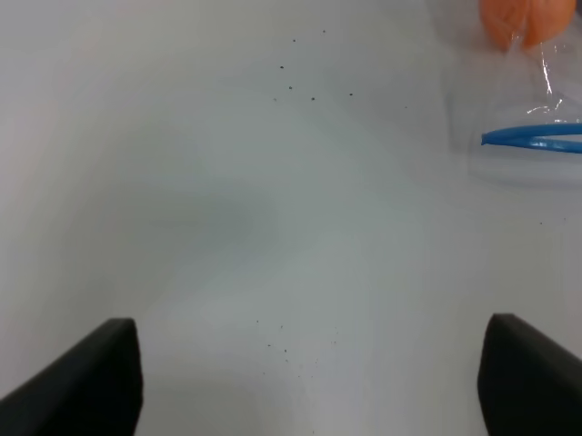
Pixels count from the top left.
Looking at this photo, is pixel (383, 224) or pixel (163, 353) farther from where the picture was taken? Reply in plain English. Comparing pixel (163, 353) and pixel (383, 224), the more distant object is pixel (383, 224).
Calculate the distance from pixel (252, 355) to pixel (125, 282). Roughly is fine. Reply in plain English. The direct distance between pixel (252, 355) and pixel (125, 282) works out to 4 inches.
What's the camera depth reading for pixel (564, 235)? Roughly is fine. Reply in plain English. In this image, the depth of pixel (564, 235) is roughly 17 inches.
